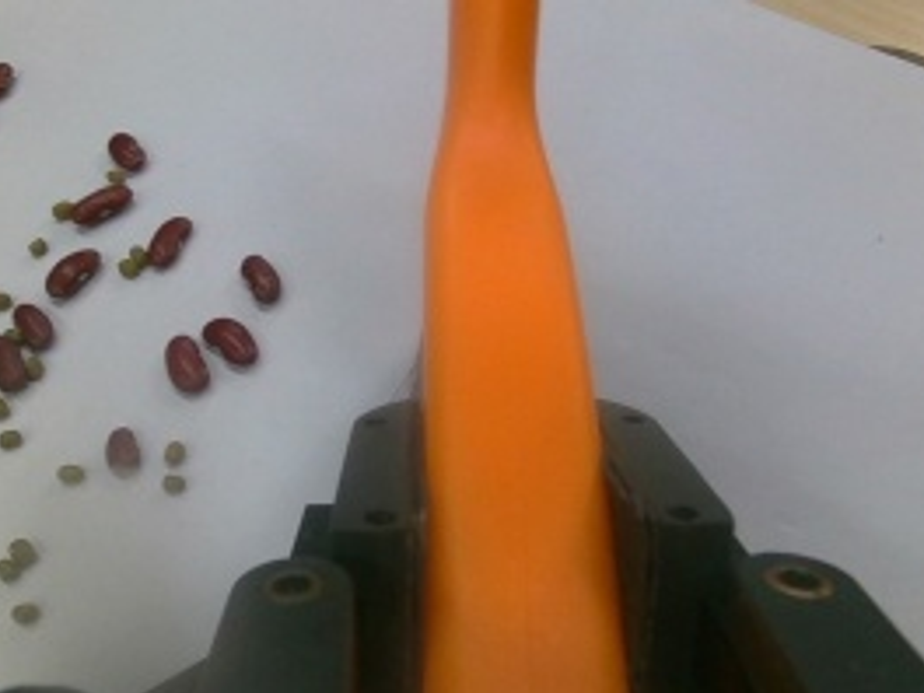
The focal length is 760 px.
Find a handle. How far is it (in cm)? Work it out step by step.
Location: (512, 435)
Opposite edges: (425, 424), (596, 418)
Size in pixels = sqrt((596 - 425)**2 + (424 - 418)**2) = 171 px
True size ~ 2.0 cm
Depth = focal length * true size / size in pixels = 760 * 2.0 / 171 = 8.9 cm
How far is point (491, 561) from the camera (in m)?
0.081
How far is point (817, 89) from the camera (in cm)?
23.6
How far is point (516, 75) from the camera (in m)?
0.103
